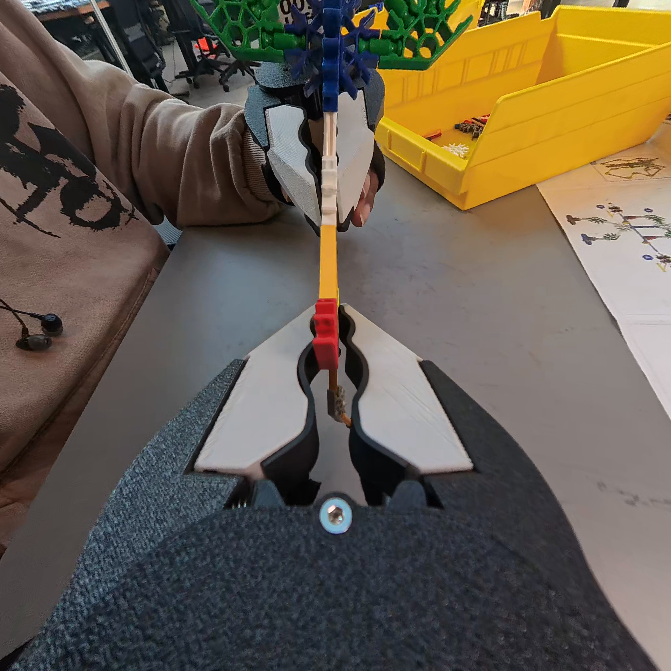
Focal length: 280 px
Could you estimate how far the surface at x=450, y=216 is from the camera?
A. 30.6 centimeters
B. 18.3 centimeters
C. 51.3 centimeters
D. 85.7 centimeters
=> A.
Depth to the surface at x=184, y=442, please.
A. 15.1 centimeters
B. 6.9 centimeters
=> B.
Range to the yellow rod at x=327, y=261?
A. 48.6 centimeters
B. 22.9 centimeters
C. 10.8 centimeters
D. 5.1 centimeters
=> C.
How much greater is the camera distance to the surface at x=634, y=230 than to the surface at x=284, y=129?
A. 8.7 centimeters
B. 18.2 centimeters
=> A.
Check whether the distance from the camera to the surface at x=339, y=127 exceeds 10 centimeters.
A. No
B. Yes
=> B.
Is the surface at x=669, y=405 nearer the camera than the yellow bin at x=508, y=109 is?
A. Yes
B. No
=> A.
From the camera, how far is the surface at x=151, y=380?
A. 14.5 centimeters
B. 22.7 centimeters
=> B.
